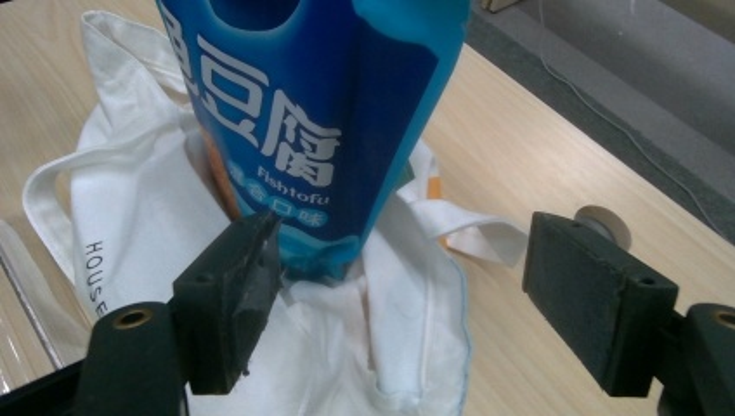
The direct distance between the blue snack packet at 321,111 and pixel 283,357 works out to twelve centimetres.
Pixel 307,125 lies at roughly fourteen centimetres from the camera.
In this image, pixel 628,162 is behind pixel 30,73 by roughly eighty centimetres.
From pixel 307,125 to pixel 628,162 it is one hundred thirty-one centimetres.
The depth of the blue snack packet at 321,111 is thirteen centimetres.
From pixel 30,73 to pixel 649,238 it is fifty-seven centimetres.
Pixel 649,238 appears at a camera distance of thirty-two centimetres.
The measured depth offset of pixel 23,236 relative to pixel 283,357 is eight centimetres.
